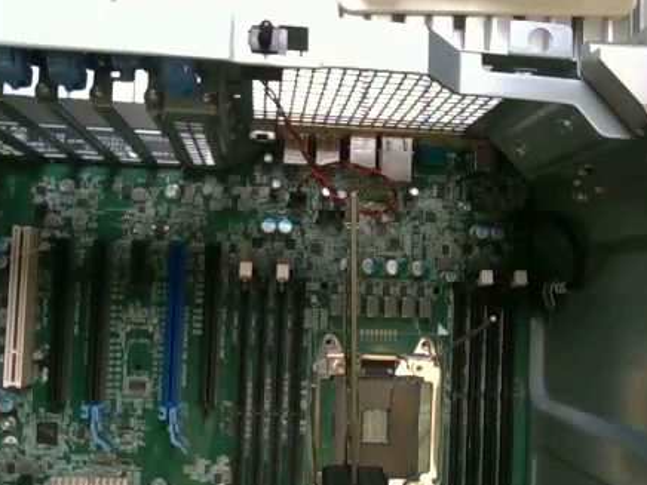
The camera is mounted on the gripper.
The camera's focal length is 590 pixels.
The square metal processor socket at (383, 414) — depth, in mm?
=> 336 mm
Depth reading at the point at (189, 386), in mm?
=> 325 mm
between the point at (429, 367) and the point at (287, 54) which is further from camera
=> the point at (429, 367)
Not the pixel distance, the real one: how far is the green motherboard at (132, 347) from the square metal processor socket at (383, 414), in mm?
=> 148 mm
